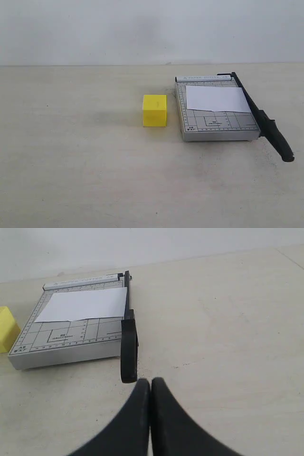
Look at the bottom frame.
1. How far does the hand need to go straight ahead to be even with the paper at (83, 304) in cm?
33.7 cm along the approach axis.
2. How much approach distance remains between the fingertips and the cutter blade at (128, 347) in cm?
Approximately 16.2 cm.
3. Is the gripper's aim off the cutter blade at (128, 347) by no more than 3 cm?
no
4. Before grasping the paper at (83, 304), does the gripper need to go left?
yes
